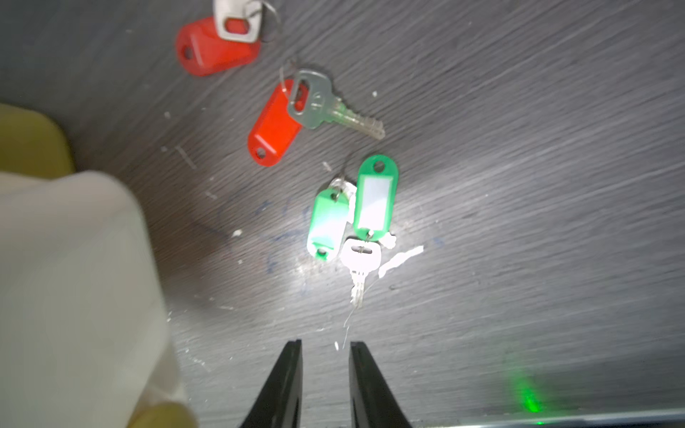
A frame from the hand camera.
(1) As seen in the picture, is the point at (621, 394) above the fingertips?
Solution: no
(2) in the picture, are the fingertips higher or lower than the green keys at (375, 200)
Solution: lower
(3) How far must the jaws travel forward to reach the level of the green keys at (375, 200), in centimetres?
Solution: 6.3 centimetres
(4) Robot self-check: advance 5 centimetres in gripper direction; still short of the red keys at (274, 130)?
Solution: yes
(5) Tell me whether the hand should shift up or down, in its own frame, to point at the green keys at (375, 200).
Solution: up
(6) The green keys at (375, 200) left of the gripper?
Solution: no
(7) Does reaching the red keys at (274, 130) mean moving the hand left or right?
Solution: left
